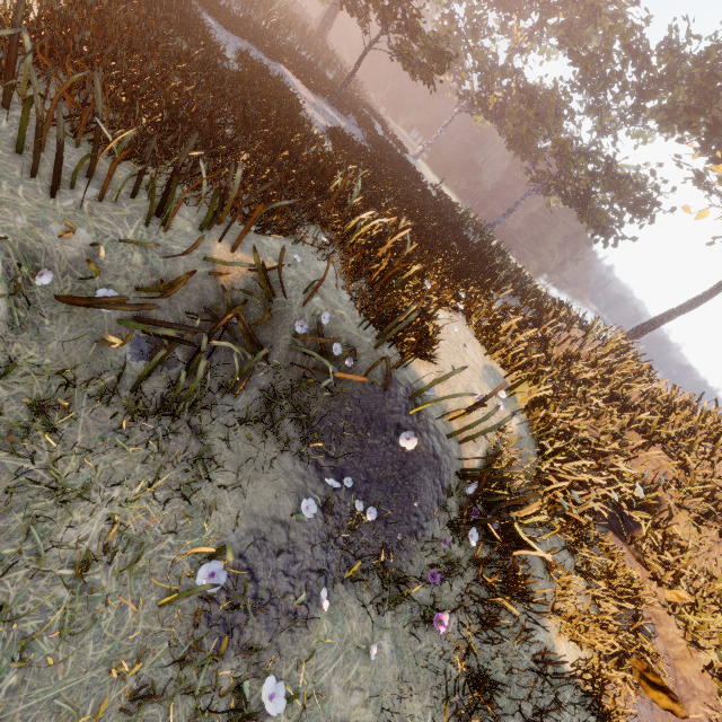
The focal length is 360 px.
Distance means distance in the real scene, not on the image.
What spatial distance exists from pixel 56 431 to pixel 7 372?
67cm

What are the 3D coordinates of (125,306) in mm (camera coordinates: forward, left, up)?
(3230, 2105, 490)

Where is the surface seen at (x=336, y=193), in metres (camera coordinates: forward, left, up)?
(7.63, 0.51, 3.54)

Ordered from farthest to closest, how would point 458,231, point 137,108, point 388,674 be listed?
1. point 458,231
2. point 137,108
3. point 388,674

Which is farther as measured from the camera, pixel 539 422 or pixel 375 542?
pixel 539 422

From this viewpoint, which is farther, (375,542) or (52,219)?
(375,542)

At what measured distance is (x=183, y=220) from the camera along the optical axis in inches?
192

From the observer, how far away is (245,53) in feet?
39.4

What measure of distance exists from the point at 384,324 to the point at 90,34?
6.85 metres

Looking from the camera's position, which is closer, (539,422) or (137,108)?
(137,108)

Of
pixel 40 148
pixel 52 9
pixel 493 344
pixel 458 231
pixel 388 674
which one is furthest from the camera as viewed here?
pixel 458 231

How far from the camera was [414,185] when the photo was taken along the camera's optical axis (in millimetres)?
19281

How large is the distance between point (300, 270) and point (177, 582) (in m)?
4.62

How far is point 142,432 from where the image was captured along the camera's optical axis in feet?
13.0

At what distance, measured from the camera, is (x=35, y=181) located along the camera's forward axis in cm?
370

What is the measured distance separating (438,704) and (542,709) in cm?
172

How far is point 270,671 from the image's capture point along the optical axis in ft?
11.1

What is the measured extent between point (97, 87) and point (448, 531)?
7.12m

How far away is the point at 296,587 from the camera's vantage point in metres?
4.01

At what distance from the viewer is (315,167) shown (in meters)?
9.39

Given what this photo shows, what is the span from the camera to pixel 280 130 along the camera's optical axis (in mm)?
9297

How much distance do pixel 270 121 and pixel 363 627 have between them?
36.9 ft

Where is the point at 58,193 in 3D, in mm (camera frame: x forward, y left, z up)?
(3797, 3186, 1762)
